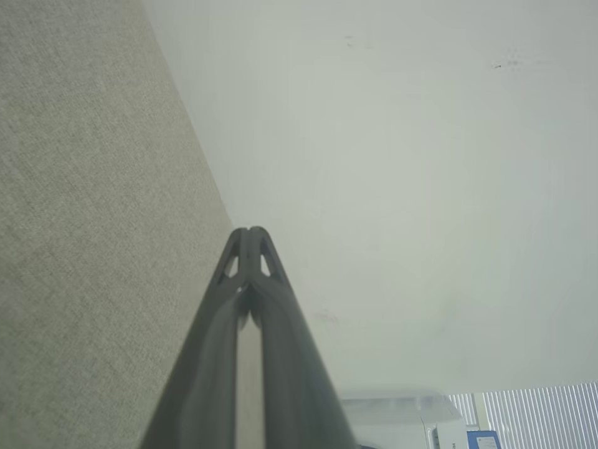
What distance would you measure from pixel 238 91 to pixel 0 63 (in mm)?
449

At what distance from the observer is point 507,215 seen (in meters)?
0.74

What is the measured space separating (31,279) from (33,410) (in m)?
0.07

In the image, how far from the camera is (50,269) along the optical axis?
15.0 centimetres

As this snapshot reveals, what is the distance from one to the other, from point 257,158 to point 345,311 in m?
0.54

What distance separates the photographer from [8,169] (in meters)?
0.13

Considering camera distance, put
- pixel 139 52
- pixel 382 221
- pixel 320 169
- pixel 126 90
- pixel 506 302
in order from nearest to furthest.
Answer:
pixel 126 90 → pixel 139 52 → pixel 320 169 → pixel 382 221 → pixel 506 302

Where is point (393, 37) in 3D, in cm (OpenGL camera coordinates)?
(15.8, 31.1, -51.4)

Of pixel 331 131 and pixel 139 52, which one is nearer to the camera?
pixel 139 52

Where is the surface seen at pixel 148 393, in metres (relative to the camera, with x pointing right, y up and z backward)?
(-0.111, -0.126, -0.216)

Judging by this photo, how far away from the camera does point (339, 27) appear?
19.64 inches

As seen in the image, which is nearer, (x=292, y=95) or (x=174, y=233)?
(x=174, y=233)

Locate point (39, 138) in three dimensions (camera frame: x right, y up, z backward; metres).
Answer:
(-0.144, 0.048, -0.150)

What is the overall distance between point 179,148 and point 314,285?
62.2cm

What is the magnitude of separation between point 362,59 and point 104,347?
21.86 inches

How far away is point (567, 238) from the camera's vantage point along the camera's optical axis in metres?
0.78

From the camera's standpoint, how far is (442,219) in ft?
2.44

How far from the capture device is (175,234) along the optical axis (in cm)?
28.0

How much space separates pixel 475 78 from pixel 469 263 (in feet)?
1.51

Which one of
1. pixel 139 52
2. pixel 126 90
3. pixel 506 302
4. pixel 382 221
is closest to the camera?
pixel 126 90

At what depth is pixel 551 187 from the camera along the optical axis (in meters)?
0.70

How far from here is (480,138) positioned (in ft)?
2.06

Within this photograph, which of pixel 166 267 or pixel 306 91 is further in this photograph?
pixel 306 91
